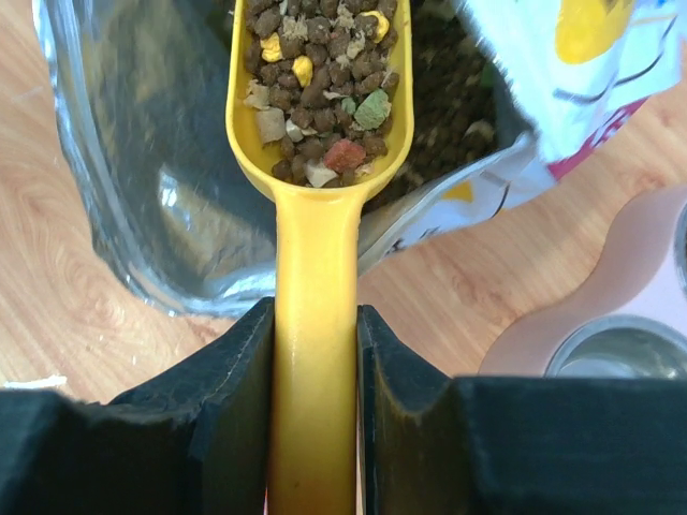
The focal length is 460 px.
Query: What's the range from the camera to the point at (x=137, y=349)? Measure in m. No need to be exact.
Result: 0.28 m
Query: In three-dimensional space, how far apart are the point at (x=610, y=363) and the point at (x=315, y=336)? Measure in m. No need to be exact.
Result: 0.28 m
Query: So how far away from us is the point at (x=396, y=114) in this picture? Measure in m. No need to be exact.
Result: 0.15 m
